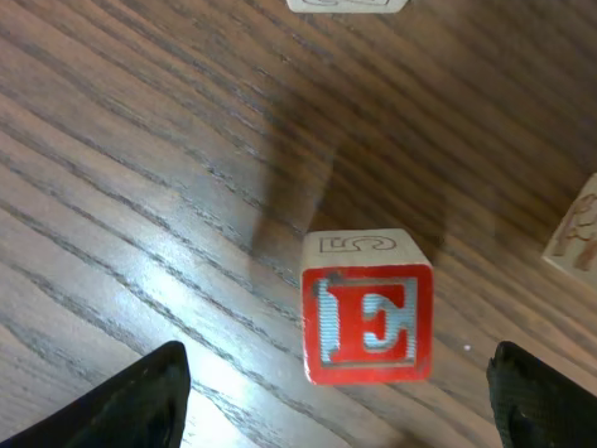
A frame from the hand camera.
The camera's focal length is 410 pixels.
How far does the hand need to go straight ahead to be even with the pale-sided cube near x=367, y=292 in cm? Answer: 0.5
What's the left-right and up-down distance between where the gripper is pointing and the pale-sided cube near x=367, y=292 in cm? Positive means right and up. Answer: 0.8, 1.7
